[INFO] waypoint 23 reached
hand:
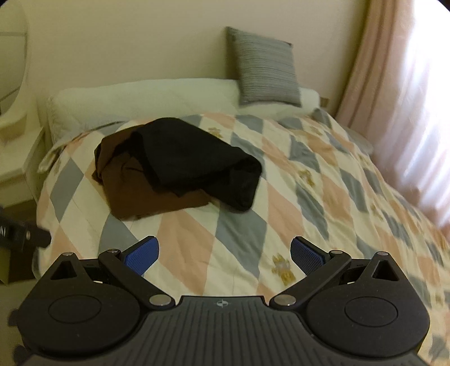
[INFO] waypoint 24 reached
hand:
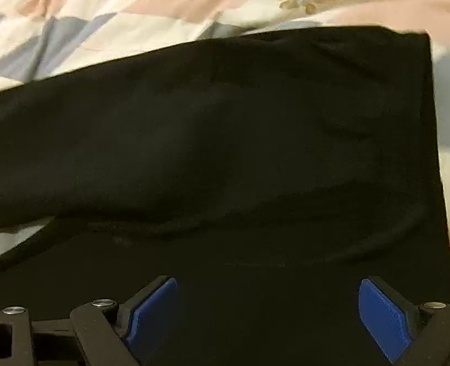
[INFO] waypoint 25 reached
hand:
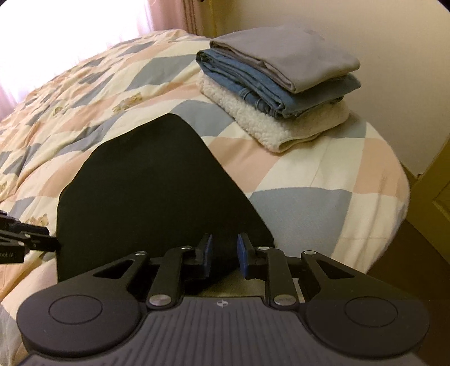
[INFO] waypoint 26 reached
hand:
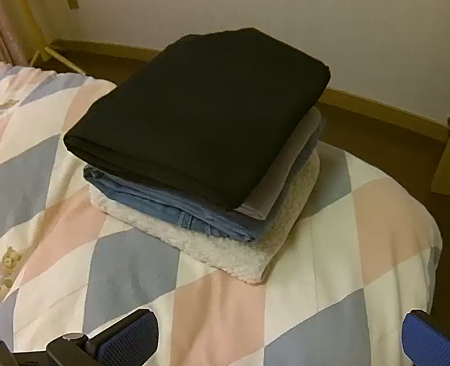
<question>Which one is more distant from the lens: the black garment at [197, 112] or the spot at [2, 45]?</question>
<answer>spot at [2, 45]</answer>
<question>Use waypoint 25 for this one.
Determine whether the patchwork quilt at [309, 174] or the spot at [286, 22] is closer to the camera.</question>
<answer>patchwork quilt at [309, 174]</answer>
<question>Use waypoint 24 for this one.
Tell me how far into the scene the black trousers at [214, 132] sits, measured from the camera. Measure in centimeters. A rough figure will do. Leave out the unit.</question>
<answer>36</answer>
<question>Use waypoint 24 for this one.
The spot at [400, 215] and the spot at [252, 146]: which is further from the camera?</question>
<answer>spot at [252, 146]</answer>
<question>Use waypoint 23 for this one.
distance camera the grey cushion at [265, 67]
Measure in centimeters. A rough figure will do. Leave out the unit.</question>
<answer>87</answer>
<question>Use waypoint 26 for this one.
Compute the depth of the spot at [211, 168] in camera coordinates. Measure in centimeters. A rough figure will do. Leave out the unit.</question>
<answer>36</answer>
